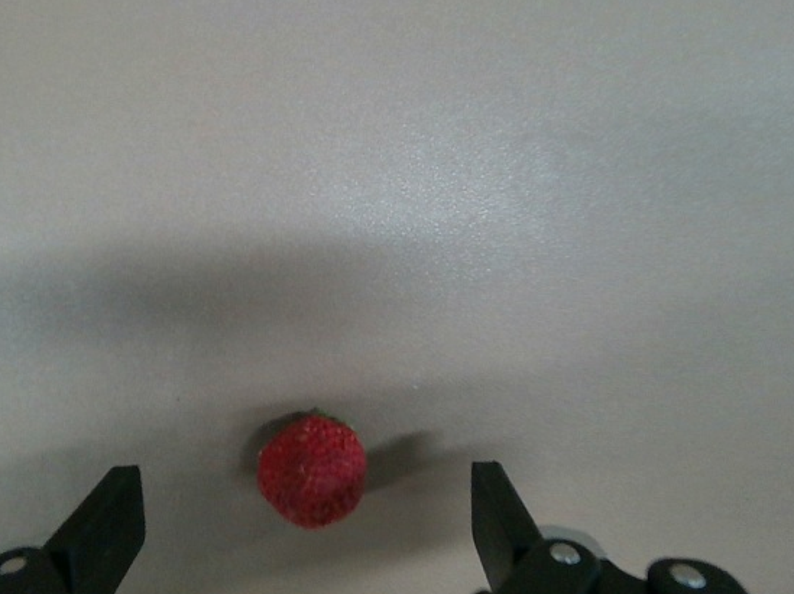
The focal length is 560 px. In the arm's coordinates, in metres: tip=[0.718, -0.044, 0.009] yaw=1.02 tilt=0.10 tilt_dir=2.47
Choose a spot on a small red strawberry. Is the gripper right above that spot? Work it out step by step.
Small red strawberry: pixel (314, 463)
Going straight down, the gripper lands at: (308, 474)
Gap right in the image ≈ 0.002 m
Gap up in the image ≈ 0.004 m
Image right, in the arm's axes = (cos(yaw), sin(yaw)) = (cos(1.02), sin(1.02)) = (0.523, 0.852)
Image up, in the arm's axes = (-sin(yaw), cos(yaw)) = (-0.852, 0.523)
Move = gap right * image right + gap up * image up = 0.002 * (0.523, 0.852) + 0.004 * (-0.852, 0.523) = (-0.002, 0.004) m
Goal = tip + move = (0.718, -0.044) + (-0.002, 0.004) = (0.716, -0.040) m
Length of the move = sqrt((-0.002)^2 + 0.004^2) = 0.004 m
Lined up (within 0.02 m)? 0.004 < 0.02, so yes
